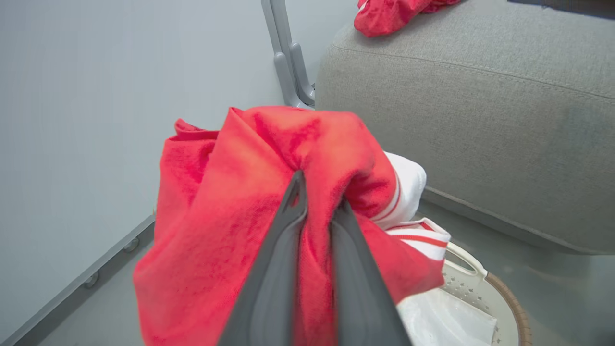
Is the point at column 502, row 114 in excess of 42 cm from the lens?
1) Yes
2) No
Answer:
2) No
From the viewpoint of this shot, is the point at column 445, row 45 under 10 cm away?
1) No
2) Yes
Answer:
1) No
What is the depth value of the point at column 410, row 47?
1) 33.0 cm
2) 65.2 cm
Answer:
1) 33.0 cm
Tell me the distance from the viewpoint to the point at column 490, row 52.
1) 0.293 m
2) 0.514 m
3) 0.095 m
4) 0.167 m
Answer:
1) 0.293 m
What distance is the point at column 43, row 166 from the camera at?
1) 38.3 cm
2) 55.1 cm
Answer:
1) 38.3 cm
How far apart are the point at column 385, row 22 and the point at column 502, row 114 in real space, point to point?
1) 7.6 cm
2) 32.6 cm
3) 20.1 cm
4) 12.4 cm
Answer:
3) 20.1 cm
